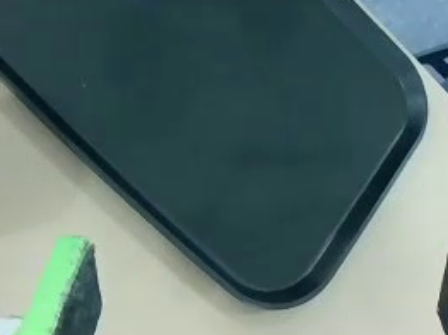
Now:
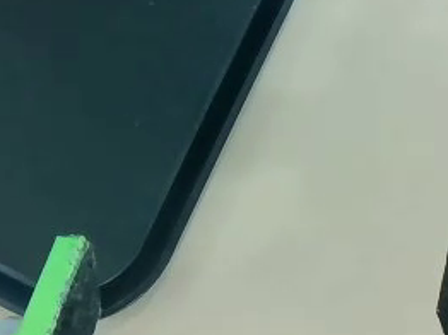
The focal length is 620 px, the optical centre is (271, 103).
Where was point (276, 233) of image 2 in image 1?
[385, 281]
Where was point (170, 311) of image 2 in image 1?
[316, 317]
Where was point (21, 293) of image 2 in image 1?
[232, 280]
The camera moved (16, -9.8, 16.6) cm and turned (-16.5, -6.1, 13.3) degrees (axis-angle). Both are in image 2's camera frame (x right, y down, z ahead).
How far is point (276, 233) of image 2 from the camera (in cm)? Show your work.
Match in image 1: (385, 281)
Lens distortion: too large to triangulate
Depth by eye ~ 33.3 cm
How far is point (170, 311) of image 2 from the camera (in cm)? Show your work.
Match in image 1: (316, 317)
Lens distortion: too large to triangulate
Depth by eye ~ 31.4 cm
